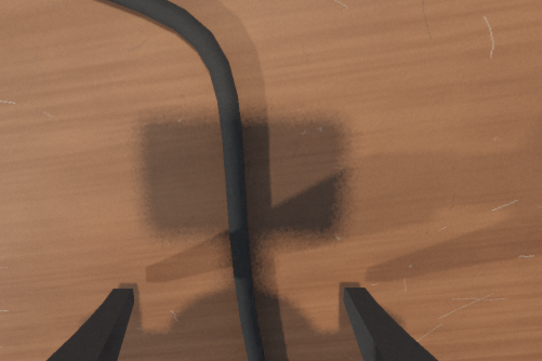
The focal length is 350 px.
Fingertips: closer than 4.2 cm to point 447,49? no
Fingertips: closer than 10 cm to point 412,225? yes
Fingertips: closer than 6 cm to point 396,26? no
